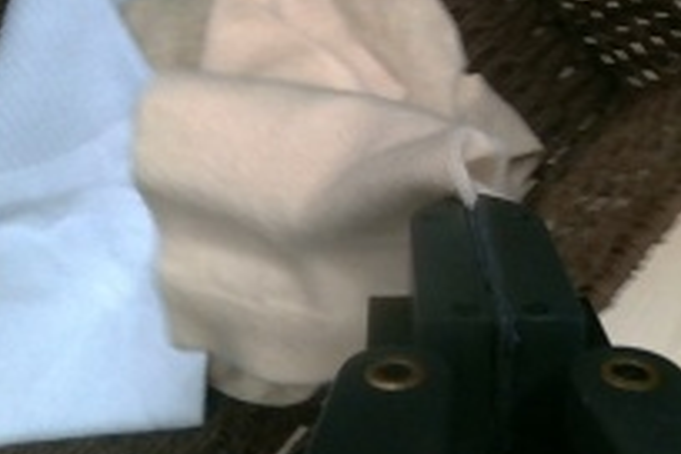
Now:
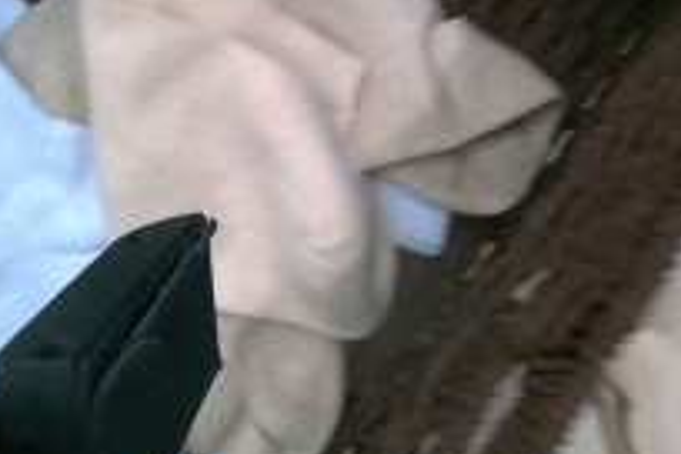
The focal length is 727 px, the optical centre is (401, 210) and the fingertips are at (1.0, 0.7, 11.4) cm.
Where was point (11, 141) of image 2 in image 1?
[117, 88]
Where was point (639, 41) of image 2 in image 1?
[596, 123]
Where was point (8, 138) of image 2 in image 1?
[114, 85]
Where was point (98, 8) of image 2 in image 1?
[230, 2]
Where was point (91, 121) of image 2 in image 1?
[202, 88]
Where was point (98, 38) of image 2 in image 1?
[224, 24]
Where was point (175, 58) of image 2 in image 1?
[280, 54]
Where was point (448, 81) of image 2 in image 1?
[465, 119]
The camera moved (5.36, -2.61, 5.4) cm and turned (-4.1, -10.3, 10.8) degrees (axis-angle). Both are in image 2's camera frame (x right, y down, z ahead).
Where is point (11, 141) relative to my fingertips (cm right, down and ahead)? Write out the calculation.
Match in image 1: (117, 88)
Lens distortion: small
Without the rotation = (117, 88) rotated by (4.1, 10.3, -10.8) degrees = (235, 84)
Parallax in x = 235 - 11 = 224 px
Pixels from centre = 235 - 401 = -166 px
Depth = (focal length · move right - pixels from centre · move ahead) / parallax = (727 · 5.36 - (-166) · 5.4) / 224 = (3896.72 - (-896.4)) / 224 = 4793.12 / 224 = 21.4 cm
Right of the camera = (x - centre x) · depth / focal length = (11 - 401) · 21.4 / 727 = -11.5 cm
Down from the camera = (y - centre y) · depth / focal length = (141 - 210) · 21.4 / 727 = -2.0 cm
Offset = (right, down, depth) - fingertips = (-11.5, -2.0, 21.4) - (1.0, 0.7, 11.4) = (-12.5, -2.7, 10.0) cm
Would the fingertips close on that exact spot? no
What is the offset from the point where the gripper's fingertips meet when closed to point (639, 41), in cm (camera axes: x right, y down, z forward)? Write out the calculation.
Match in image 1: (596, 123)
Lens distortion: small
Without the rotation = (596, 123) rotated by (4.1, 10.3, -10.8) degrees = (721, 11)
Parallax in x = 721 - 639 = 82 px
Pixels from centre = 721 - 401 = 320 px
Depth = (focal length · move right - pixels from centre · move ahead) / parallax = (727 · 5.36 - 320 · 5.4) / 82 = (3896.72 - 1728) / 82 = 2168.72 / 82 = 26.4 cm
Right of the camera = (x - centre x) · depth / focal length = (639 - 401) · 26.4 / 727 = 8.6 cm
Down from the camera = (y - centre y) · depth / focal length = (41 - 210) · 26.4 / 727 = -6.1 cm
Offset = (right, down, depth) - fingertips = (8.6, -6.1, 26.4) - (1.0, 0.7, 11.4) = (7.6, -6.8, 15.0) cm
Would the fingertips close on that exact spot? no
